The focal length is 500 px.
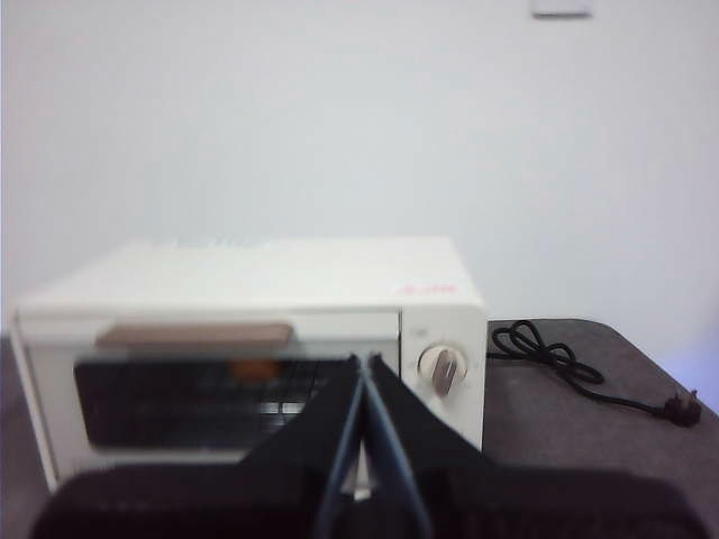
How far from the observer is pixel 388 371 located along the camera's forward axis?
0.12m

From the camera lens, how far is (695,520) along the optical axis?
2.19 inches

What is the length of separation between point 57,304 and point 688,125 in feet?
2.77

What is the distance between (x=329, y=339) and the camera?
14.83 inches

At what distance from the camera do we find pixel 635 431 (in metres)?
0.56

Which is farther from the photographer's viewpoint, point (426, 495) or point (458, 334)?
point (458, 334)

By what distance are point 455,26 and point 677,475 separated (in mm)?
610

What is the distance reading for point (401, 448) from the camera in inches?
3.35

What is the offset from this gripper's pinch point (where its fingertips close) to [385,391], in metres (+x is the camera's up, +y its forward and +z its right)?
(0.000, -0.027, 0.004)

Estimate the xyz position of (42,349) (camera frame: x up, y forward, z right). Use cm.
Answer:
(-6.3, 38.8, -24.8)

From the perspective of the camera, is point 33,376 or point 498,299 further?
point 498,299

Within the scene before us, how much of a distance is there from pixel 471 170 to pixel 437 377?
47.4 cm

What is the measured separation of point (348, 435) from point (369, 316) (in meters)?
0.27

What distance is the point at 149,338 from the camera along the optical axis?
35.6 centimetres

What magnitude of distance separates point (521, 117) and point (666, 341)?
1.539ft

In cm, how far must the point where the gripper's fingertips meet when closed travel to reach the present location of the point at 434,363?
25.4

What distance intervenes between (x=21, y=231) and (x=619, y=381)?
2.882 ft

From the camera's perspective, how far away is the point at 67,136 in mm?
730

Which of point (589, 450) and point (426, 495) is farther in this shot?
point (589, 450)

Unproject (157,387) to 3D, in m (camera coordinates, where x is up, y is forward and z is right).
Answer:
(-0.095, 0.402, -0.166)

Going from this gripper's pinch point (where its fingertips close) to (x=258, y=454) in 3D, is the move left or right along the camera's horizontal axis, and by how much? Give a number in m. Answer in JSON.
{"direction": "left", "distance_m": 0.018}

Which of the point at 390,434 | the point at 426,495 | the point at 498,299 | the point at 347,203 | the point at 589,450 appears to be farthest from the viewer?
the point at 498,299

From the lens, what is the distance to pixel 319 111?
0.74 m

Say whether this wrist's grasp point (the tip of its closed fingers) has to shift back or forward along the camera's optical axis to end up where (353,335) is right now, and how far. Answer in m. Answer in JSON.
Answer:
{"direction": "forward", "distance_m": 0.241}

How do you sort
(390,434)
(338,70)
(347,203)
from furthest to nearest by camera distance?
(347,203) > (338,70) > (390,434)

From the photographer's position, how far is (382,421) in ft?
0.32

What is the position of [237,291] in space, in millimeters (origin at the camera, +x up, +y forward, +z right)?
(-19, 400, -103)
